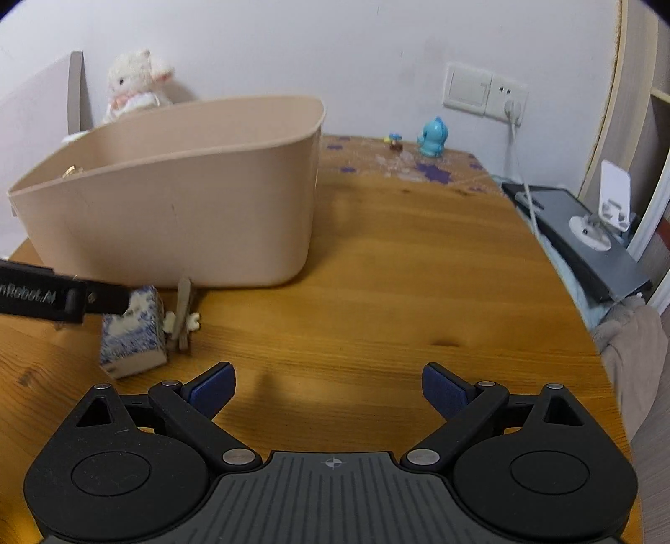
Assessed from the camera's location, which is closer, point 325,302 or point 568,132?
point 325,302

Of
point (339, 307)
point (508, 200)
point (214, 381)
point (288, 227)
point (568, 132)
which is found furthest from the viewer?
point (568, 132)

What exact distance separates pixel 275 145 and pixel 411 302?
15.4cm

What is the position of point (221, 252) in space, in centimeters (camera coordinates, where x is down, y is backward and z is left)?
(-2.8, -20.5, 7.5)

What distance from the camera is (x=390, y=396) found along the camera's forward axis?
0.184m

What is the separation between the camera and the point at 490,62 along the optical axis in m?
0.408

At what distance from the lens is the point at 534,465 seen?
4.7 centimetres

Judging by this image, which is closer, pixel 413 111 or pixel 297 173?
pixel 297 173

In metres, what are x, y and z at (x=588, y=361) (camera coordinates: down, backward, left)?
(0.058, -0.198, -0.222)

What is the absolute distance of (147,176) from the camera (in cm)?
15.3

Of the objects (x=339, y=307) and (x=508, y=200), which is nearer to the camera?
(x=339, y=307)

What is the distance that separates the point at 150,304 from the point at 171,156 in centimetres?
10.8

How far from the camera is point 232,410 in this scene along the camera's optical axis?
17.2 cm

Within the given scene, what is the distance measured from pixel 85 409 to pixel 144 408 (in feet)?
0.063

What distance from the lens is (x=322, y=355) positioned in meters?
0.204

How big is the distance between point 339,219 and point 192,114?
0.218m

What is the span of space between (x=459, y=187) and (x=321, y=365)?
1.146 ft

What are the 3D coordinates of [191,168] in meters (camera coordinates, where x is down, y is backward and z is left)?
(-0.071, -0.154, 0.079)

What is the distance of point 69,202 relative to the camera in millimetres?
157

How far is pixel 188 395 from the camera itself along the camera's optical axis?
0.091m

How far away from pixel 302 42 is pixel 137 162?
18.60 inches

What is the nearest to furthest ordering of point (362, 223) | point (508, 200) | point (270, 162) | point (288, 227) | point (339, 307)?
point (270, 162) → point (288, 227) → point (339, 307) → point (362, 223) → point (508, 200)

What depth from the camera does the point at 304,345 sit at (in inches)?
8.26
